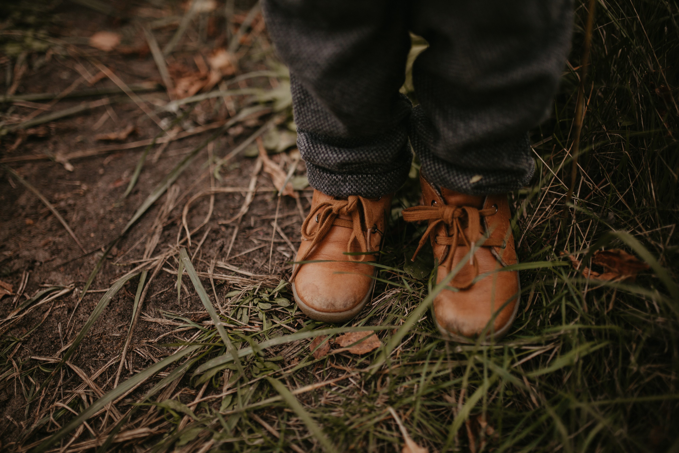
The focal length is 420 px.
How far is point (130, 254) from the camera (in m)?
0.43
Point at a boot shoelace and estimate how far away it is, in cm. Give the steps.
Position in the image: (457, 233)
Endpoints: (407, 208), (503, 246)
Size in pixels = √((503 − 407)² + (246 − 208)²) = 103 px
Physical size ≈ 8.5 cm
Depth = focal length × physical size ÷ size in pixels = 420 × 8.5 ÷ 103 = 34.7 cm
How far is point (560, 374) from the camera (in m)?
0.30
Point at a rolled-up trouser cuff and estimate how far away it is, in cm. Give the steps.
Position in the image: (473, 176)
Endpoints: (421, 170), (528, 183)
Size in pixels = √((528 − 421)² + (183 − 170)²) = 108 px
Physical size ≈ 8.5 cm
Depth = focal length × physical size ÷ size in pixels = 420 × 8.5 ÷ 108 = 33.1 cm
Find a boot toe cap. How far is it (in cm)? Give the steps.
Position in the image: (332, 287)
Endpoints: (295, 286), (371, 287)
Size in pixels = √((371 − 295)² + (287 − 286)²) = 76 px
Physical size ≈ 6.5 cm
Depth = focal length × physical size ÷ size in pixels = 420 × 6.5 ÷ 76 = 35.9 cm
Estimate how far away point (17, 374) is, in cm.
35.5
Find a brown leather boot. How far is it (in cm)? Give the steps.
Position in the image: (489, 257)
Endpoints: (453, 191), (487, 339)
Size in pixels = √((487 − 453)² + (339 − 191)²) = 152 px
Physical size ≈ 12.4 cm
Depth = focal length × physical size ÷ size in pixels = 420 × 12.4 ÷ 152 = 34.3 cm
